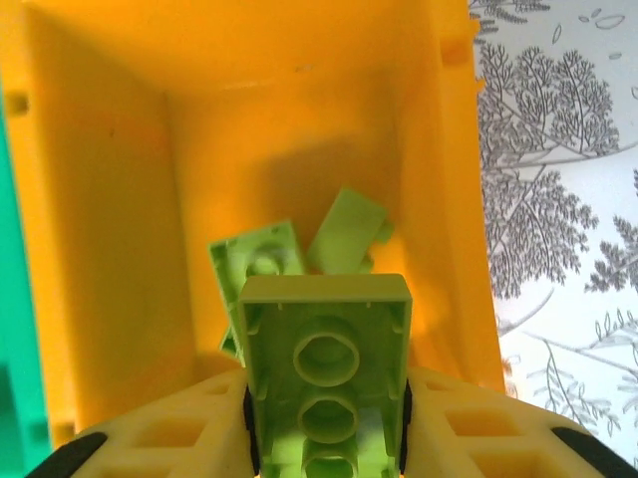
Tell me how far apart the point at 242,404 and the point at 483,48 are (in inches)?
6.59

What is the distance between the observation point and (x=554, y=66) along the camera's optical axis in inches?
6.40

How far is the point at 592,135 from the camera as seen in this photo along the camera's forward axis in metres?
0.164

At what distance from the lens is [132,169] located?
13.6 centimetres

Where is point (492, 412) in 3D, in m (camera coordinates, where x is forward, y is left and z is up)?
(0.070, -0.031, -0.031)

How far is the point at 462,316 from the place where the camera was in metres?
0.100

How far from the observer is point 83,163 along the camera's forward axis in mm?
111

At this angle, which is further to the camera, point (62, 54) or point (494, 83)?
point (494, 83)

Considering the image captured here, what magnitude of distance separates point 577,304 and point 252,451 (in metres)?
0.156

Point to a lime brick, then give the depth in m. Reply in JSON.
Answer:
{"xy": [324, 349], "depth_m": 0.075}

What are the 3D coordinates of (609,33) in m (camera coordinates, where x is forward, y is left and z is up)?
(0.160, -0.119, 0.085)

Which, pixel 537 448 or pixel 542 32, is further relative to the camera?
pixel 542 32

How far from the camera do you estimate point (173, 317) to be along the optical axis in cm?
16.0

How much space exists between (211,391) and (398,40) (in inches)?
5.03

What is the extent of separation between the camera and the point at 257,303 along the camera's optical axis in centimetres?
7.2

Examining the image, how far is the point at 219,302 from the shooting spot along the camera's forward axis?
0.176m

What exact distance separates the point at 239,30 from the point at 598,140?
151 millimetres

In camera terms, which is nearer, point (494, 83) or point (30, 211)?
point (30, 211)
